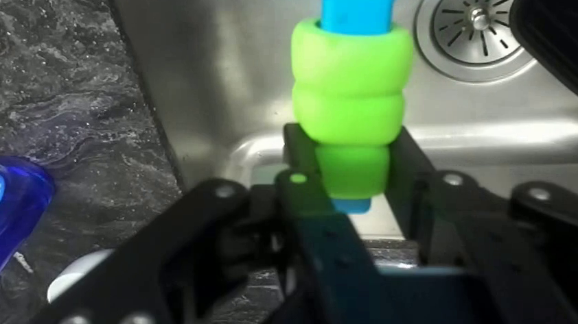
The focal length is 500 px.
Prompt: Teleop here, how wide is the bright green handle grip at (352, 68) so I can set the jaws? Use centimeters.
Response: 3 cm.

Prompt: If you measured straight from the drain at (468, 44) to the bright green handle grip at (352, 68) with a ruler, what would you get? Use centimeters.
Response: 37 cm.

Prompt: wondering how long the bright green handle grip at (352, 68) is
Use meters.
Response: 0.05 m.

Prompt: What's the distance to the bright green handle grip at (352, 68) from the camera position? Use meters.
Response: 0.15 m.

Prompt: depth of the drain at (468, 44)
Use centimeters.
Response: 47 cm.

